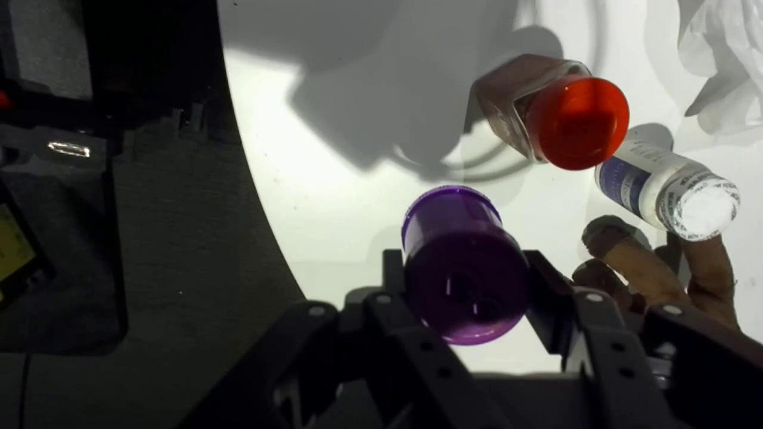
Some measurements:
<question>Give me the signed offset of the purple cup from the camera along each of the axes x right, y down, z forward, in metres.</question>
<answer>[0.027, 0.016, 0.141]</answer>
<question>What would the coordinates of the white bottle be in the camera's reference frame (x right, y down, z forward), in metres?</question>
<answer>[0.166, -0.023, 0.270]</answer>
